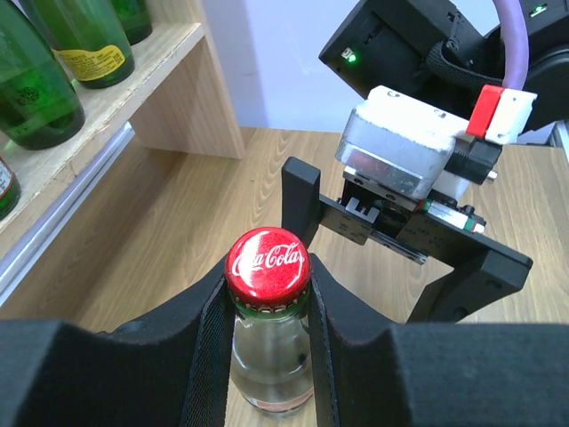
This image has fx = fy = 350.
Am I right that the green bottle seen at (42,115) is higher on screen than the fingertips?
Yes.
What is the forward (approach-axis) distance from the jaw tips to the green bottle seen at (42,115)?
About 15.0 cm along the axis.
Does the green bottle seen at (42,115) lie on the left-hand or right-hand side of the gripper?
I'm going with left.
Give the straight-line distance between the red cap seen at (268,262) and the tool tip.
That's about 3.6 cm.
